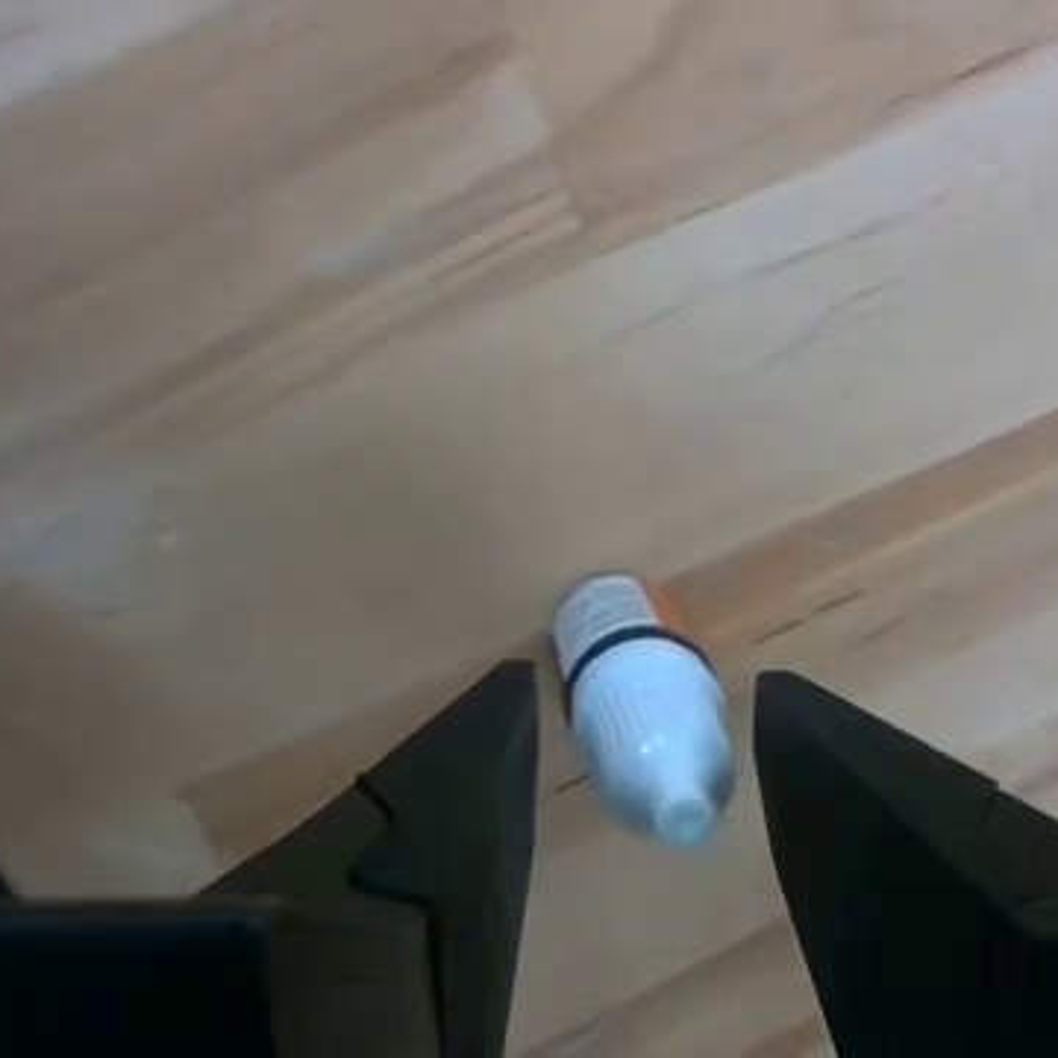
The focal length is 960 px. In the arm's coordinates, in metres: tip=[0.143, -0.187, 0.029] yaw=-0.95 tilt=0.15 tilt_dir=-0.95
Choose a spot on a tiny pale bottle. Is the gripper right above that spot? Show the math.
Tiny pale bottle: pixel (642, 721)
Where the gripper would land: (648, 704)
Gap right in the image ≈ -0.003 m
Gap up in the image ≈ 0.004 m
Image right, in the arm's axes = (cos(yaw), sin(yaw)) = (cos(-0.95), sin(-0.95)) = (0.582, -0.813)
Image up, in the arm's axes = (-sin(yaw), cos(yaw)) = (0.813, 0.582)
Move = gap right · image right + gap up · image up = -0.003 · (0.582, -0.813) + 0.004 · (0.813, 0.582) = (0.002, 0.005) m
New position = tip + move = (0.143, -0.187) + (0.002, 0.005) = (0.145, -0.182) m
Distance to move = √(0.002² + 0.005²) = 0.005 m
Lined up (within 0.02 m)? 0.005 < 0.02, so yes
